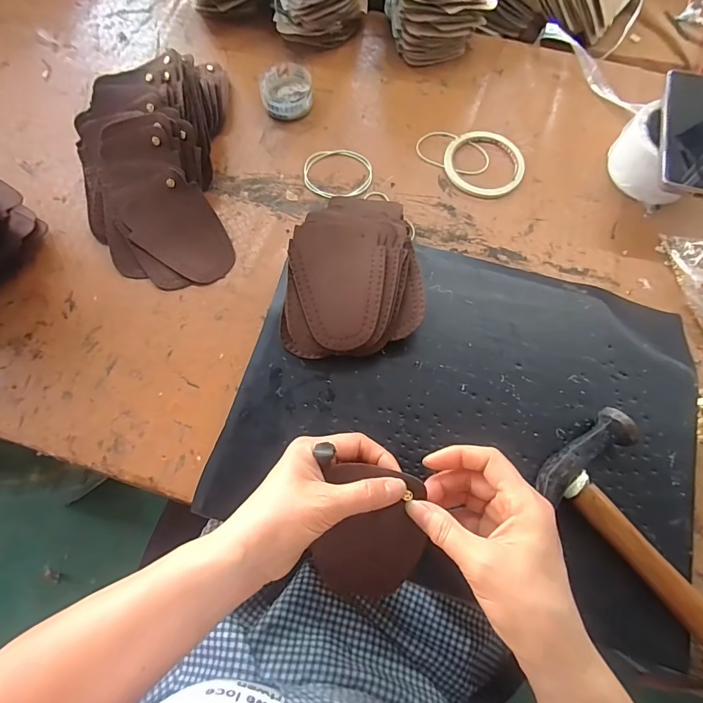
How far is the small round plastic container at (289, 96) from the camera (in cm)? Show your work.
Endpoints: (286, 62), (286, 122)
Actual size ≈ 7.5 cm
Apparent size = 122 − 62 = 60 px
Focal length ≈ 410 px
Distance from the camera = focal length × actual size / apparent size = 410 × 7.5 / 60 = 51.2 cm
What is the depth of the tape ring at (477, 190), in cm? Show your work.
Endpoints: (442, 165), (525, 165)
Actual size ≈ 10.0 cm
Apparent size = 525 − 442 = 83 px
Distance from the camera = focal length × actual size / apparent size = 410 × 10.0 / 83 = 49.4 cm
